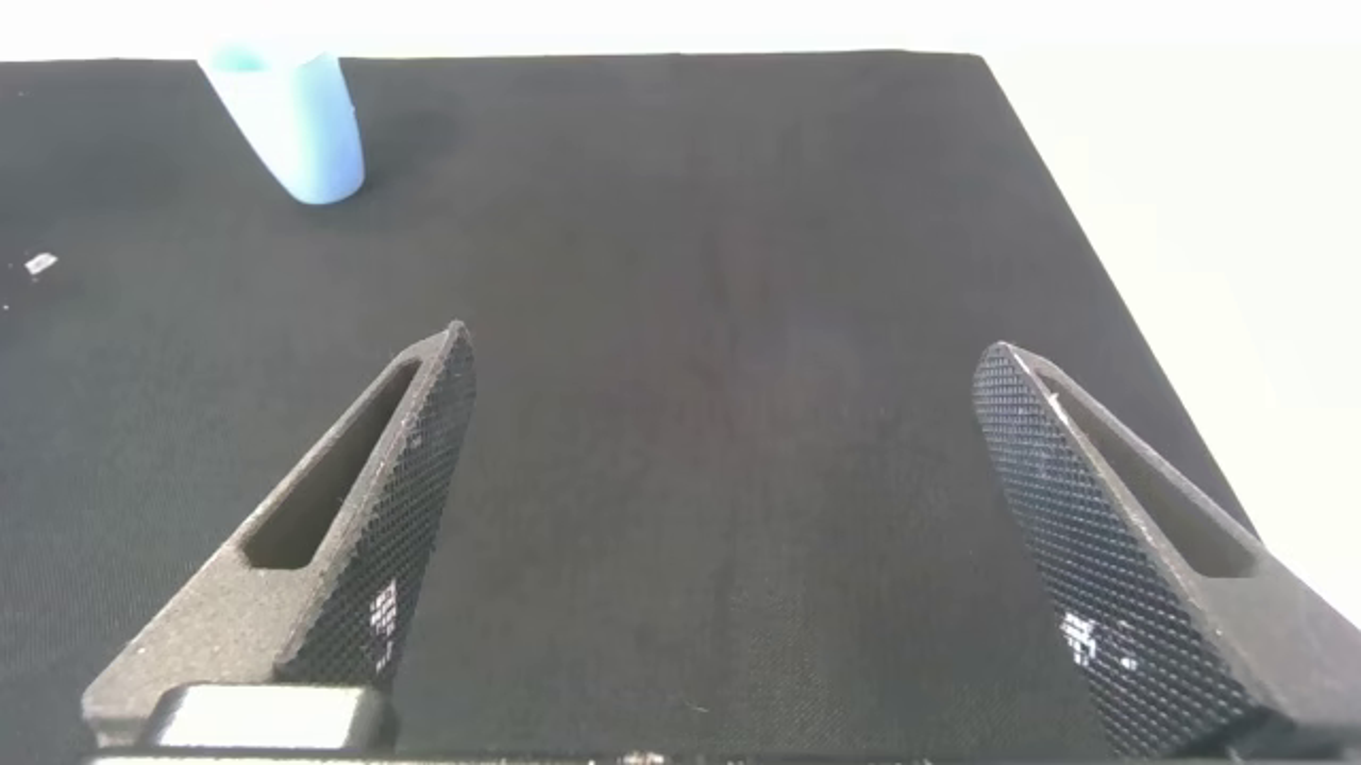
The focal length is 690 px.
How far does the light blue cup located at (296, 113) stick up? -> It stands 10.1 centimetres high.
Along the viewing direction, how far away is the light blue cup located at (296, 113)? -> 43.3 centimetres.
